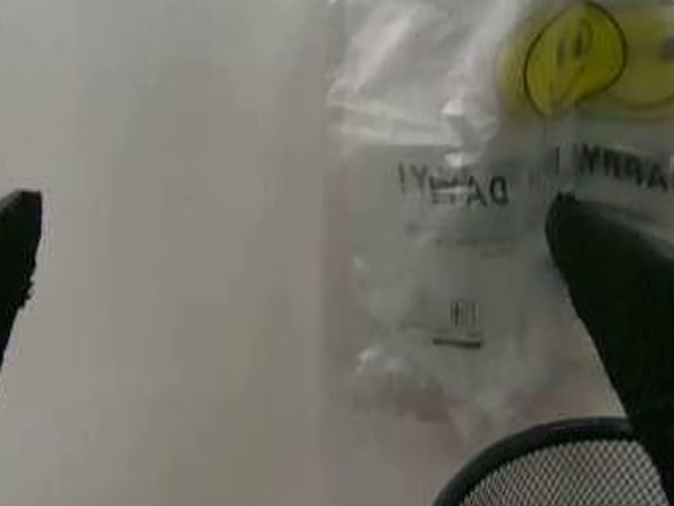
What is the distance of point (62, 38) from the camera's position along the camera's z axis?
0.433 meters

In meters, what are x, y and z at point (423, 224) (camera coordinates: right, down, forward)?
(0.055, -0.014, 0.431)

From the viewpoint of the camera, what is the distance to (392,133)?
42.2 cm

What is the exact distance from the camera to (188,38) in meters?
0.446

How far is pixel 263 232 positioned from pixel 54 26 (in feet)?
0.631

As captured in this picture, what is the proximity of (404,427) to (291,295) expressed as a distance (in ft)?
0.444

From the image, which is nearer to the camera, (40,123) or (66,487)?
(40,123)

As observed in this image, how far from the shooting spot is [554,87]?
44.9 centimetres

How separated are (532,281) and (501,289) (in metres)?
0.036

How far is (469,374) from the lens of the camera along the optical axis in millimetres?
464

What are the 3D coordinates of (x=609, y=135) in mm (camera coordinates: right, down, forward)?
(186, -62, 473)

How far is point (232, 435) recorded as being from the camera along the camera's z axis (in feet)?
1.798

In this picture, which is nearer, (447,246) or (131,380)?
(447,246)

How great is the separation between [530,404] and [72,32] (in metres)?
0.412

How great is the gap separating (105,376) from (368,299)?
0.230m

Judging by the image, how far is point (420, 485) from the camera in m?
0.587

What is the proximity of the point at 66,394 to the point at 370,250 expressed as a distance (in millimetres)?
276

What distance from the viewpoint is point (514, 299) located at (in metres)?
0.481

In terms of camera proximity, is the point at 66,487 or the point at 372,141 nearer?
the point at 372,141

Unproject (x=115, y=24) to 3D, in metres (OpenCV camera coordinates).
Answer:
(-0.157, -0.122, 0.436)

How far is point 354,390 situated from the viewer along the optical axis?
452 millimetres
